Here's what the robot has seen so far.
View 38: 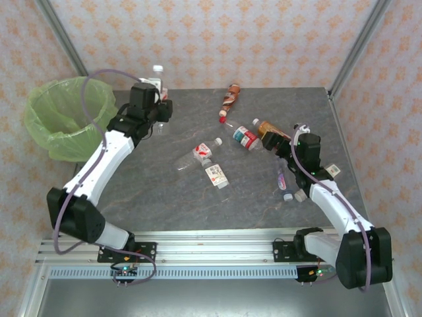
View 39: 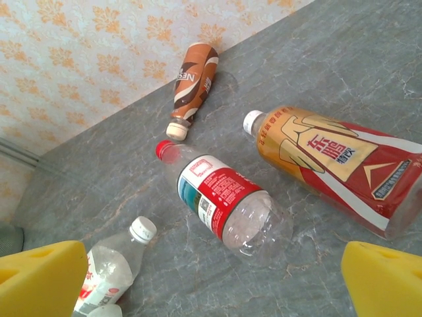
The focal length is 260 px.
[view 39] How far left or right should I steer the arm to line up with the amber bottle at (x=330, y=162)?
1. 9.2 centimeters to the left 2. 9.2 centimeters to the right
2
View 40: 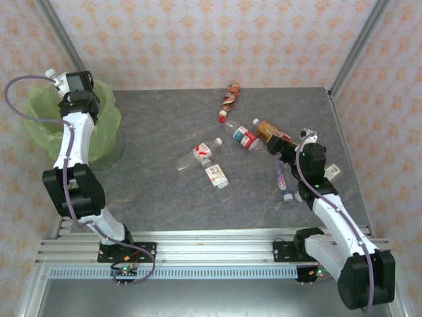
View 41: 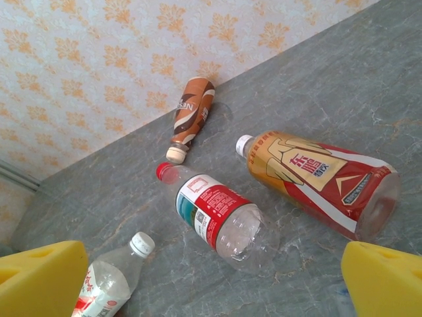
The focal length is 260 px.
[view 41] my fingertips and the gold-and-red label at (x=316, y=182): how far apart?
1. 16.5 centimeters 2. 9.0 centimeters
1
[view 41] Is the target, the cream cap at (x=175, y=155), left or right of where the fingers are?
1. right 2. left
2
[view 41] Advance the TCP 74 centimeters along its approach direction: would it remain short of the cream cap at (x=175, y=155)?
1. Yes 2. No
2
